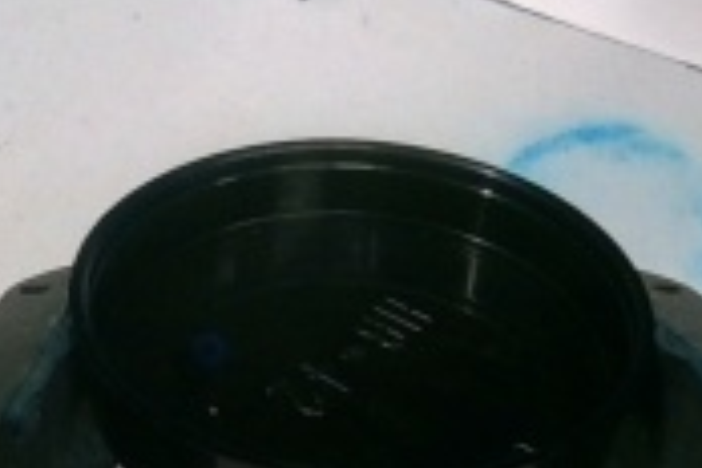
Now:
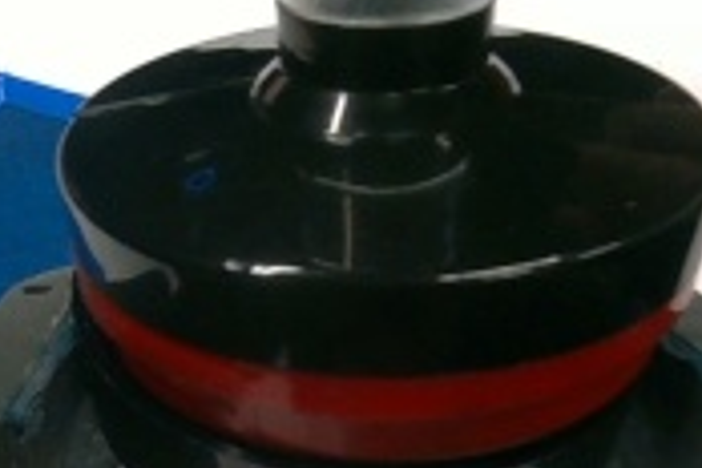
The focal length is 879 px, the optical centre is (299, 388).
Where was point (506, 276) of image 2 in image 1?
moved
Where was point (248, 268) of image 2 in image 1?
moved
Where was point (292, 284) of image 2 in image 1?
moved
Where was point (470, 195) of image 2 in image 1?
moved
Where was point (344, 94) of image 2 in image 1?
out of view
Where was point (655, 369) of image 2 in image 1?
on the gripper
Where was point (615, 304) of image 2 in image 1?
on the gripper
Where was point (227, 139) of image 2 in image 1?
moved
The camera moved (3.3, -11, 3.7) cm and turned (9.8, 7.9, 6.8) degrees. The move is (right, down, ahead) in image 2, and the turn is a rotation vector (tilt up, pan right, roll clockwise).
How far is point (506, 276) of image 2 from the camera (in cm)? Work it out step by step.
In image 1: it moved, so can't triangulate
Depth by eye ≈ 6.0 cm
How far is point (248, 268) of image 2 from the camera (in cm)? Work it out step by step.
In image 1: it moved, so can't triangulate
Depth by eye ≈ 6.2 cm
